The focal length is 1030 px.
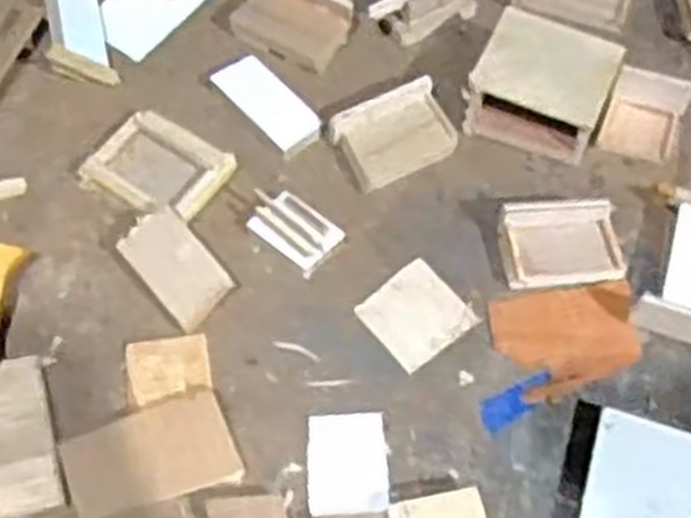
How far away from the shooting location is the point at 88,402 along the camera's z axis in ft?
2.393

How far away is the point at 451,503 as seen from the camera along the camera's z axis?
0.698 m

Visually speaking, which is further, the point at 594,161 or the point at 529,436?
the point at 594,161

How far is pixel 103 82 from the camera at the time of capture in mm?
867

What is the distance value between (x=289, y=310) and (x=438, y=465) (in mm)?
159

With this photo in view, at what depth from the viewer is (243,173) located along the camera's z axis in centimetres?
82.7

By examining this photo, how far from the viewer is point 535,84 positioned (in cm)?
81.4

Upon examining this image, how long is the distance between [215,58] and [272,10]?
0.064 meters

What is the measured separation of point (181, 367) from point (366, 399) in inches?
5.36

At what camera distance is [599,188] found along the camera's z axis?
2.740 feet

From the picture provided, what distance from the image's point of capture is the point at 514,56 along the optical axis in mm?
817

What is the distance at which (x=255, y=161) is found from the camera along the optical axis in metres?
0.848

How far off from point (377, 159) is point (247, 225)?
120 millimetres

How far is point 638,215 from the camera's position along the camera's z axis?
32.68 inches

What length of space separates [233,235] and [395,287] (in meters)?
0.132

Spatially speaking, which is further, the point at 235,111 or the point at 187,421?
the point at 235,111

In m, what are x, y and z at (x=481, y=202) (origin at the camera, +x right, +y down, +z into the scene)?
(0.110, -0.046, 0.836)

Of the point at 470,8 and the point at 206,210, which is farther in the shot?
the point at 470,8

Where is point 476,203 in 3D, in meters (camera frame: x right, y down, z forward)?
(0.106, -0.045, 0.835)

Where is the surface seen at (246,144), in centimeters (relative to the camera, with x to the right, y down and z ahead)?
(-8.3, -9.6, 85.1)

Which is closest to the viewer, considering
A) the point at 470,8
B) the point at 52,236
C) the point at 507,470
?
the point at 507,470

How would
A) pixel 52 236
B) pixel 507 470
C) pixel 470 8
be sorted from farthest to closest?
pixel 470 8 > pixel 52 236 > pixel 507 470

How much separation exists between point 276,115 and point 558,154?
23.4 cm
